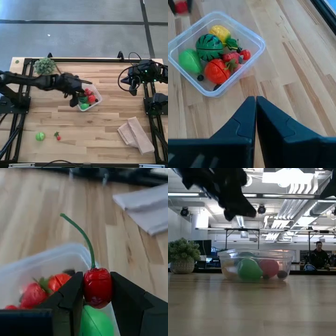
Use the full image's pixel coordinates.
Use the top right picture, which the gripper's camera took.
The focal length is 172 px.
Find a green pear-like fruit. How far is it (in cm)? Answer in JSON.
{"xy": [190, 60], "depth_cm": 37.5}
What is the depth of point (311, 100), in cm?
36.5
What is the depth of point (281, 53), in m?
0.424
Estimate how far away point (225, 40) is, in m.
0.392
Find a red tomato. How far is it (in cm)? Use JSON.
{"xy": [215, 71], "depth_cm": 35.1}
